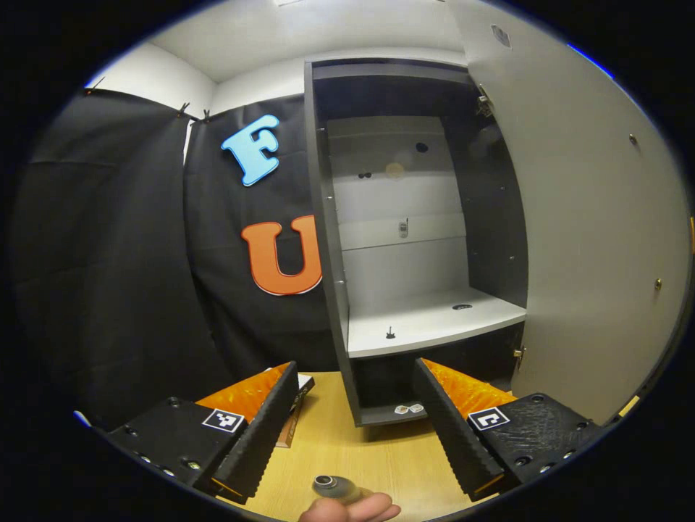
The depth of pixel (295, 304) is 781 mm.
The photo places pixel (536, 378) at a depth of 268 mm.
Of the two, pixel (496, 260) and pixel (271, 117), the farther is pixel (271, 117).
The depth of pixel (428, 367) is 125 mm.
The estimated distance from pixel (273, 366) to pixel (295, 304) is 330 mm.
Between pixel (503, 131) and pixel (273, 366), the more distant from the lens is pixel (273, 366).
